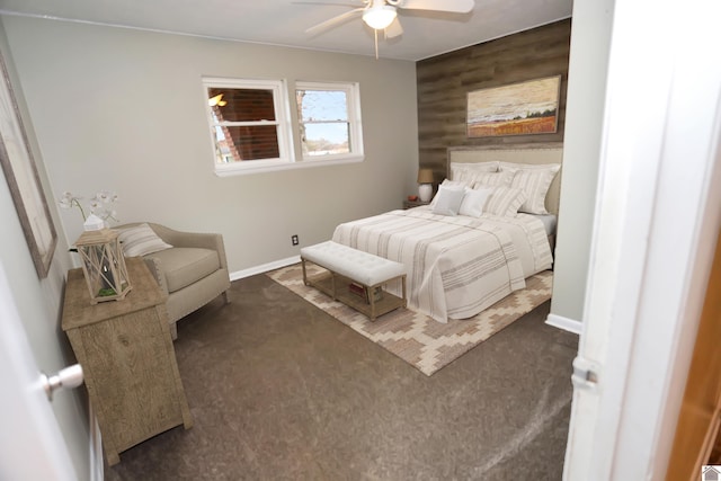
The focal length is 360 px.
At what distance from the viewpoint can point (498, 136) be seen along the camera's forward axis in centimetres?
425

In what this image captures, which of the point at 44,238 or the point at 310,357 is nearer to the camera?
the point at 44,238

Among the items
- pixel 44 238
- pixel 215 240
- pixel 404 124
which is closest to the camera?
pixel 44 238

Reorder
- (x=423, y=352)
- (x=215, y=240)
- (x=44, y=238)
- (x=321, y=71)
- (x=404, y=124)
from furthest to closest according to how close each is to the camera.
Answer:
(x=404, y=124) > (x=321, y=71) > (x=215, y=240) > (x=423, y=352) > (x=44, y=238)

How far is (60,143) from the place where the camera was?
2.84 m

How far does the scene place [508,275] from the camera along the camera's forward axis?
301 centimetres

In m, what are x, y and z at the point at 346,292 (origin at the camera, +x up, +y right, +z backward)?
(-0.47, -0.13, -3.26)

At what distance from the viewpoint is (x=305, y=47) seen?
3.94m

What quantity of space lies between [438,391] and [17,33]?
374cm

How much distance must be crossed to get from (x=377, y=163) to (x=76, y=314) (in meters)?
3.85

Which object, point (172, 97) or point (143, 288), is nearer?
point (143, 288)

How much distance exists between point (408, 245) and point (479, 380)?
1188 millimetres

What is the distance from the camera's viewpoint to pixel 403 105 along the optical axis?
4980 mm

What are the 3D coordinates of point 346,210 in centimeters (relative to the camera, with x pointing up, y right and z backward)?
(39, -18, -466)

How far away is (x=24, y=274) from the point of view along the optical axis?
1257mm

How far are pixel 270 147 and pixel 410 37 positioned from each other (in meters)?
1.90

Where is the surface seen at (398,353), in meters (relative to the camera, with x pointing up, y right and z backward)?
(-0.74, 0.25, -2.38)

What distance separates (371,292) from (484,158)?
2.57m

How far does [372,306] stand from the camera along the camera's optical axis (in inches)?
108

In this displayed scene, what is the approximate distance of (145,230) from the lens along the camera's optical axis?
119 inches

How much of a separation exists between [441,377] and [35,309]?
1907 mm

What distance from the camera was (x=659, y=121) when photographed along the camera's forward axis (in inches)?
17.3
